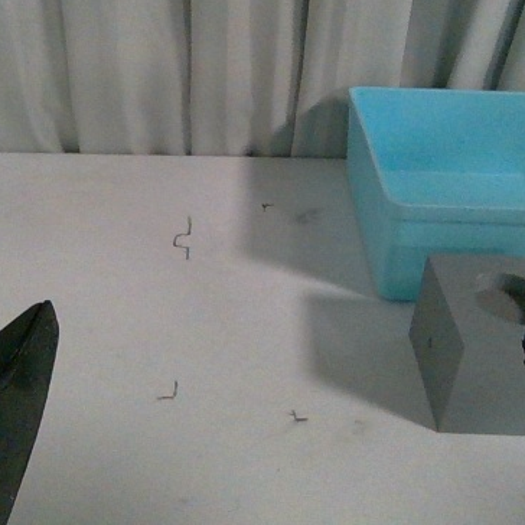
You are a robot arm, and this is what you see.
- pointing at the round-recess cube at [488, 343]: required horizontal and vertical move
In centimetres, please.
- Right 14.4 cm, then down 17.7 cm
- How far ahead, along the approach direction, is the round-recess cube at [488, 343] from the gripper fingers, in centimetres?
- Approximately 16.6 cm
